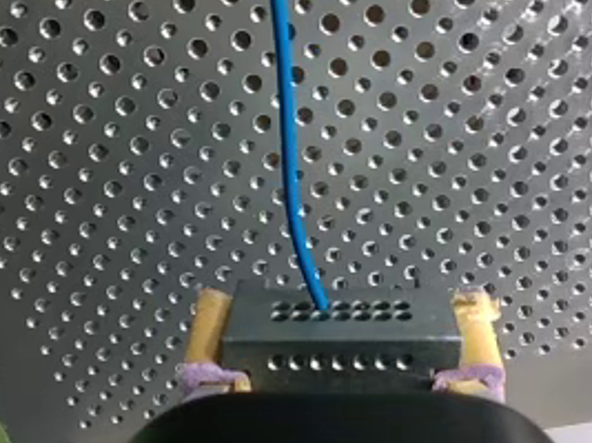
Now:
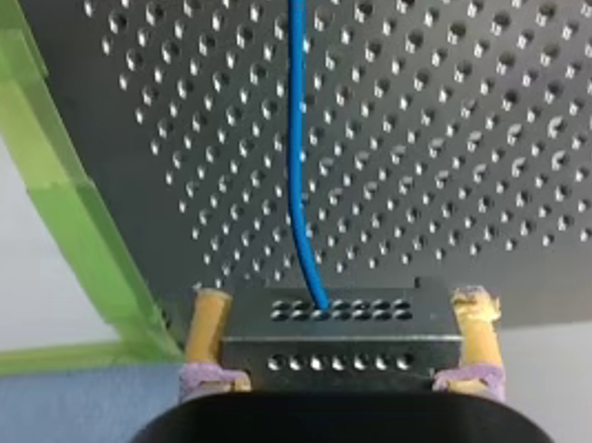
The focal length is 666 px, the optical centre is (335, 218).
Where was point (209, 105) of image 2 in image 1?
[76, 252]
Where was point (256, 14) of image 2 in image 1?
[125, 170]
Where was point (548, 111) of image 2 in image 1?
[405, 259]
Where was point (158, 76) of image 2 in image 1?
[22, 225]
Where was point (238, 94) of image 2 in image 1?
[106, 243]
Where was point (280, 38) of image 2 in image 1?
[150, 193]
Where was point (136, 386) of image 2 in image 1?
out of view
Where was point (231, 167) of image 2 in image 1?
[99, 310]
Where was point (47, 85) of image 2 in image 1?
out of view
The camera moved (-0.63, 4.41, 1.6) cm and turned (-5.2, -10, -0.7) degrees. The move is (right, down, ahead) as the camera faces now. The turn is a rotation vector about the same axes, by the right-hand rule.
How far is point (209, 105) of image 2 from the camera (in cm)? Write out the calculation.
Match in image 1: (76, 252)
Lens distortion: small
With the camera's turn undone = (76, 252) rotated by (5.2, 10, 0.7) degrees = (203, 189)
Parallax in y = 189 - 105 = 84 px
Pixels from centre = 189 - 218 = -29 px
Depth = (focal length * move down - pixels from centre * move ahead) / parallax = (666 * 4.41 - (-29) * 1.6) / 84 = (2937.06 - (-46.4)) / 84 = 2983.46 / 84 = 35.5 cm
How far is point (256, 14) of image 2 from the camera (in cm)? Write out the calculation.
Match in image 1: (125, 170)
Lens distortion: small
With the camera's turn undone = (125, 170) rotated by (5.2, 10, 0.7) degrees = (247, 110)
Parallax in y = 110 - 14 = 96 px
Pixels from centre = 110 - 218 = -108 px
Depth = (focal length * move down - pixels from centre * move ahead) / parallax = (666 * 4.41 - (-108) * 1.6) / 96 = (2937.06 - (-172.8)) / 96 = 3109.86 / 96 = 32.4 cm
